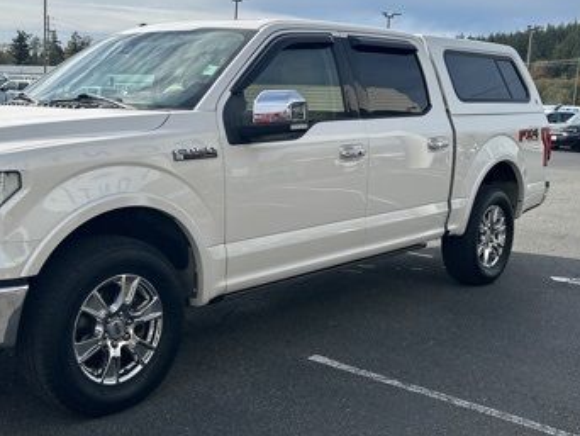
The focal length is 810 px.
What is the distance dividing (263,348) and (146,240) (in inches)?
51.7

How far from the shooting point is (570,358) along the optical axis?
5.44 metres

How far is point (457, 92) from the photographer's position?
6.72 metres

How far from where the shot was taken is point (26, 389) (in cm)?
440

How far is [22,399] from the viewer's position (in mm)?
4287

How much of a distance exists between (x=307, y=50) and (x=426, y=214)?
1771 millimetres

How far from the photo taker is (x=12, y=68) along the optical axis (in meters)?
72.1

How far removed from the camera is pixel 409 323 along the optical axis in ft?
19.8

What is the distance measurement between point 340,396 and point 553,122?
3203cm

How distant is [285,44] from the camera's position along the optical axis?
503 cm

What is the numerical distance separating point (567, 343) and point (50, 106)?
3832 mm

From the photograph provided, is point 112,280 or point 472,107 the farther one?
point 472,107

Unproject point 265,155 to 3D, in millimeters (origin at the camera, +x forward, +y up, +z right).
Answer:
(4759, 368, -147)

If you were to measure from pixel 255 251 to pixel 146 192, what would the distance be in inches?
36.8

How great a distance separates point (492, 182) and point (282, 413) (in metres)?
3.82

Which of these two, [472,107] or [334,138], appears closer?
[334,138]

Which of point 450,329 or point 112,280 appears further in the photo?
point 450,329

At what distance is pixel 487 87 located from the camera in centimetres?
725

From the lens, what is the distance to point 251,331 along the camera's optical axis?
567 centimetres

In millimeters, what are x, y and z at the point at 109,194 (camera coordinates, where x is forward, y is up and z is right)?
(3928, 117, -886)

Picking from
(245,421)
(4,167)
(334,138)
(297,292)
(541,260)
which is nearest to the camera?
(4,167)

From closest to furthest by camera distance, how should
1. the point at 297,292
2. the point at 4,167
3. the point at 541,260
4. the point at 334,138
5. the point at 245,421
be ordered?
the point at 4,167
the point at 245,421
the point at 334,138
the point at 297,292
the point at 541,260

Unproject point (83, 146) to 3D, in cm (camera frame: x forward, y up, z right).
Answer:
(384, 34, -99)
